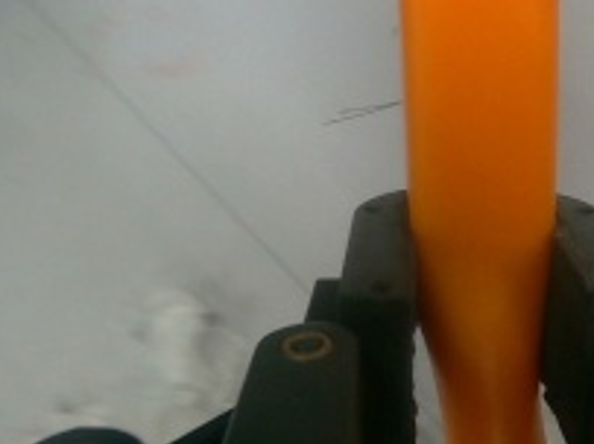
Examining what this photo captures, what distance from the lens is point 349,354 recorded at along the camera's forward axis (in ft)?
0.232

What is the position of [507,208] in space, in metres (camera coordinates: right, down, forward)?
(0.029, -0.002, 0.085)

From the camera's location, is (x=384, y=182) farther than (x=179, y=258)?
No

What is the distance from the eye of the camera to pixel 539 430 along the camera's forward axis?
91mm

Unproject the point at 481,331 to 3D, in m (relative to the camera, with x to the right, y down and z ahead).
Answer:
(0.027, 0.016, 0.089)

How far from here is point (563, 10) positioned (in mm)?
170

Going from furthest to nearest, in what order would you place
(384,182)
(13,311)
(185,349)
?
(13,311), (185,349), (384,182)

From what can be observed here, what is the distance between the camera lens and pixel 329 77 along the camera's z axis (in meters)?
0.203

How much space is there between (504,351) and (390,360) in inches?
0.86

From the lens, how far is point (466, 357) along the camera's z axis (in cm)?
9.0

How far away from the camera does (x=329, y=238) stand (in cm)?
19.2

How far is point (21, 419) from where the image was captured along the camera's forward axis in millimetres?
231

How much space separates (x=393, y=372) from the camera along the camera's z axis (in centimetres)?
7.7

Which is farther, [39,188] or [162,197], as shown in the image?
[39,188]

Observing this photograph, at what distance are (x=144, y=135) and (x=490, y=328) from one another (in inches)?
6.69

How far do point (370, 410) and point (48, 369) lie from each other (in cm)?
17.7

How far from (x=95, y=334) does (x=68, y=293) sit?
1.9 centimetres

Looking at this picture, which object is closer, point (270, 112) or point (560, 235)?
point (560, 235)

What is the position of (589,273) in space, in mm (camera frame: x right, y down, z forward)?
(37, 7, 75)

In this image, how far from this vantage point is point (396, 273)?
81 millimetres

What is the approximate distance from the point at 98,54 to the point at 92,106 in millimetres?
21

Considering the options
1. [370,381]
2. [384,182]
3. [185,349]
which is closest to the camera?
[370,381]
